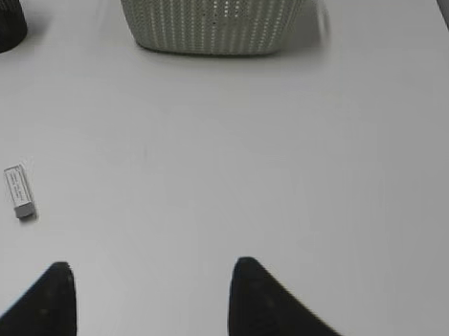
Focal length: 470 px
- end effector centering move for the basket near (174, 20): Right 3 cm; up 4 cm
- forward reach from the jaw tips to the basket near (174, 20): 40 cm
